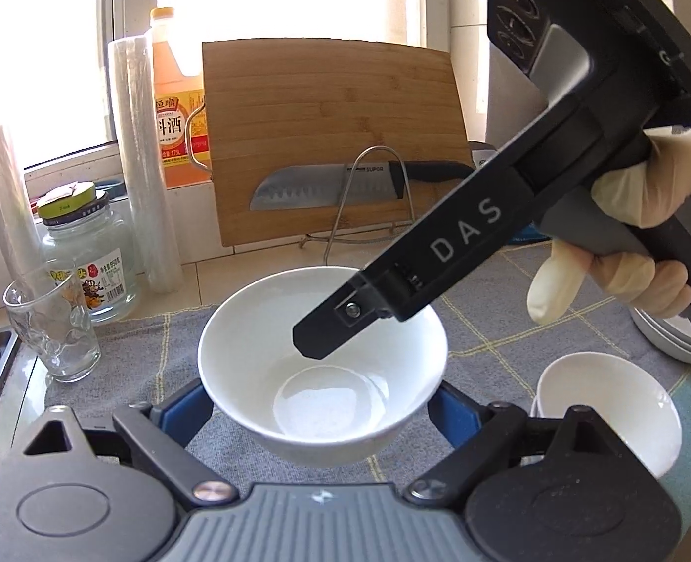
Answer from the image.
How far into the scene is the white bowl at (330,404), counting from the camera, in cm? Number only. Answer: 16.4
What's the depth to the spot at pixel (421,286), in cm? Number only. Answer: 9.5
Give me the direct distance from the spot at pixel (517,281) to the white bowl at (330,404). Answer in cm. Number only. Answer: 36.1
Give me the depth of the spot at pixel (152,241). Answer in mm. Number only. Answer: 375
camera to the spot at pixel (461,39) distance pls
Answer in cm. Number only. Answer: 54.0
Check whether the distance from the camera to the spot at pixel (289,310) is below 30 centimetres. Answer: Yes
